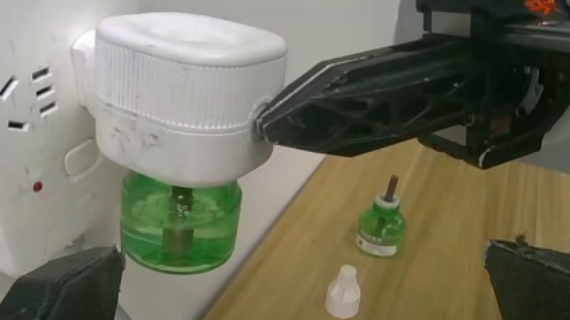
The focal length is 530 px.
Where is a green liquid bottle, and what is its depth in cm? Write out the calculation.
Pixel: (178, 230)
Edge pixels: (121, 220), (237, 231)
Size in the image = √((237 - 121)² + (231 - 220)²) = 117 px
Actual size ≈ 4.2 cm
Depth = focal length · actual size / size in the image = 530 · 4.2 / 117 = 19.0 cm
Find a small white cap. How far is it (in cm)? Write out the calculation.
Pixel: (342, 296)
Edge pixels: (342, 266), (342, 317)
Size in the image = 317 - 266 = 51 px
Actual size ≈ 4.0 cm
Depth = focal length · actual size / size in the image = 530 · 4.0 / 51 = 41.6 cm
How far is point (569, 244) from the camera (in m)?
0.496
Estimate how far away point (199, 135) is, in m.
0.146
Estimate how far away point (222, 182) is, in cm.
15.7
